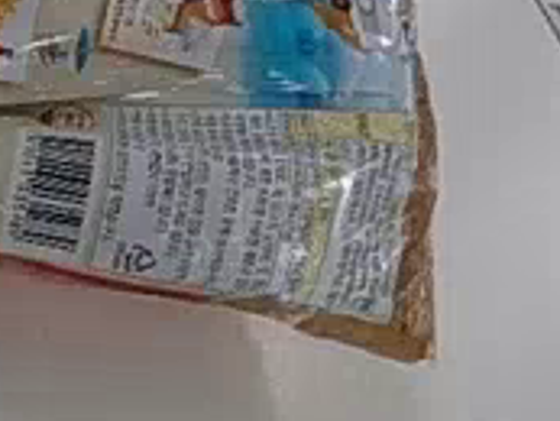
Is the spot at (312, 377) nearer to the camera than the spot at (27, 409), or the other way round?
the spot at (27, 409)

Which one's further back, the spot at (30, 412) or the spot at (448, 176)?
the spot at (448, 176)

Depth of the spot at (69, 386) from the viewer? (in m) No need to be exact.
0.20m

